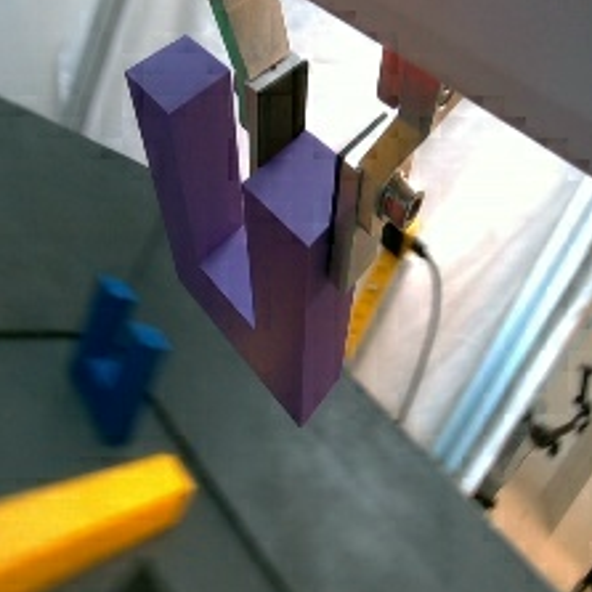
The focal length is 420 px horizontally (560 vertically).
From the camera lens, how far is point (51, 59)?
92.6cm

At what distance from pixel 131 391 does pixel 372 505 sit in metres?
0.281

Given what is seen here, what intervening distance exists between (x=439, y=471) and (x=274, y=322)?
0.403 m

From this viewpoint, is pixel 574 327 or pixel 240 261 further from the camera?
pixel 574 327

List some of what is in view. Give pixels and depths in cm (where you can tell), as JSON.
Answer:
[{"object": "yellow bar", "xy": [59, 540], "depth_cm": 28.5}, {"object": "blue block", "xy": [118, 354]}]

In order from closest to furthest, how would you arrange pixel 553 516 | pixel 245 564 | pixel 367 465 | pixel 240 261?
pixel 240 261 < pixel 245 564 < pixel 367 465 < pixel 553 516

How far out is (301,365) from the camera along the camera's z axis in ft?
0.534

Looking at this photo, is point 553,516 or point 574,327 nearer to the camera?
point 574,327

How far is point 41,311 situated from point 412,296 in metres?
0.484

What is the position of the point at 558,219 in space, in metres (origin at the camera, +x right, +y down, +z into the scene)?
(0.323, -0.071, 0.518)

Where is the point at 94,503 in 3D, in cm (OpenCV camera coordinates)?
(-16.1, 12.4, 32.2)

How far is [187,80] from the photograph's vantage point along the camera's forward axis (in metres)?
0.162

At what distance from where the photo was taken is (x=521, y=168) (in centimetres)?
54.0

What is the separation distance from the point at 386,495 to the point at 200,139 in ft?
1.321

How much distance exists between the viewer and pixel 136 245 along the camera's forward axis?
62.5 cm

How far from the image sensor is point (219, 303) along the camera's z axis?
203mm

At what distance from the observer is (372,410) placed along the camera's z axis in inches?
20.74

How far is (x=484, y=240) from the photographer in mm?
558
